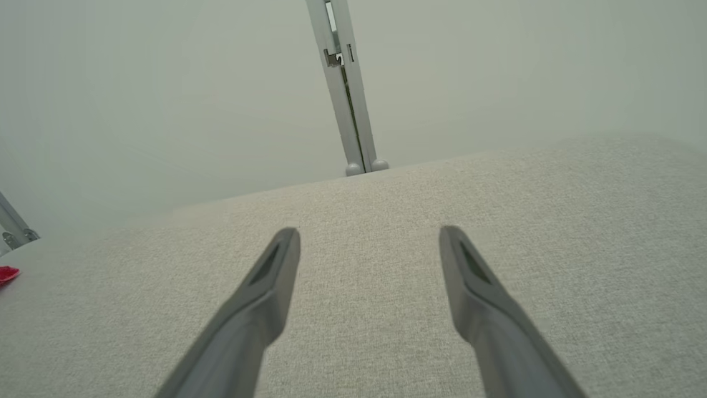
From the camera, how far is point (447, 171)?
Approx. 17.9in
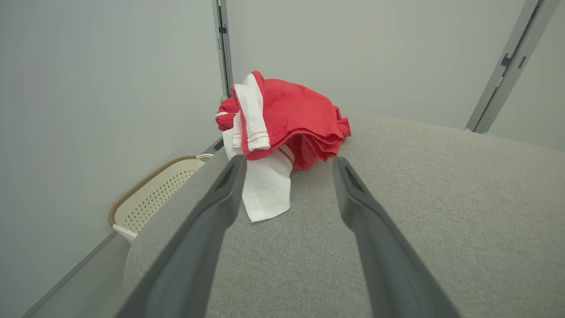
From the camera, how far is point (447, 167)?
Approx. 12.9in
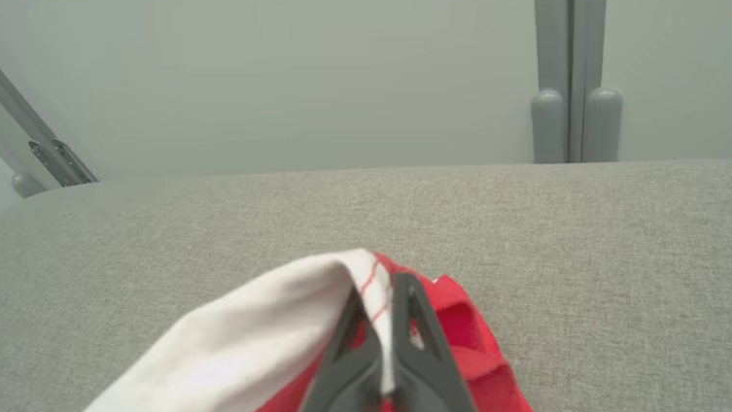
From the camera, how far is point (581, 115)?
Approx. 24.1in
